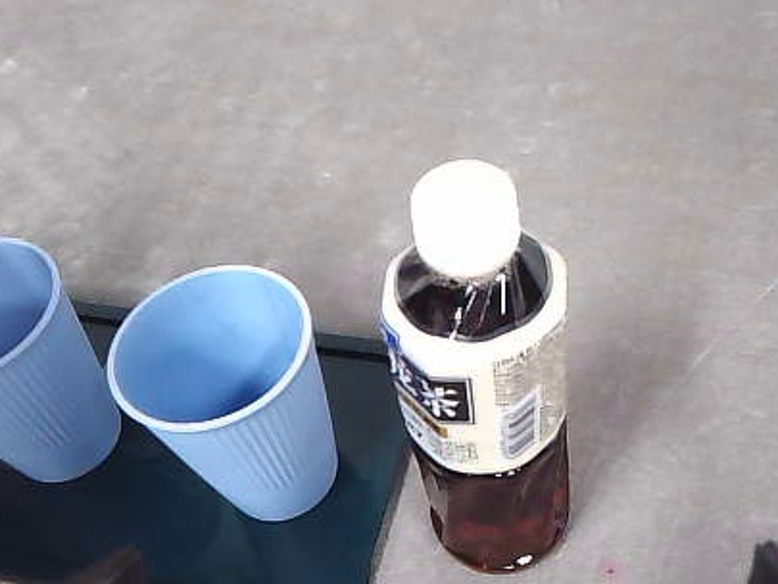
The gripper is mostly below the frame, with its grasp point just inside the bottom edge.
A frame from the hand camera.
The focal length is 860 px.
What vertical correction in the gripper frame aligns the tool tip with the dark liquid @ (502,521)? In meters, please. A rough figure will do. Down by 0.12 m
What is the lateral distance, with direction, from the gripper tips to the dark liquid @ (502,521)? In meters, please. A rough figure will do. Right by 0.02 m
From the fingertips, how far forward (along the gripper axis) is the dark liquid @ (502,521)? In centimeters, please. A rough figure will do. 20 cm
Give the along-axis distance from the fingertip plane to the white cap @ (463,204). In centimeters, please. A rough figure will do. 14 cm
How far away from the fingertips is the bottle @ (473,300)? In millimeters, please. 144 mm
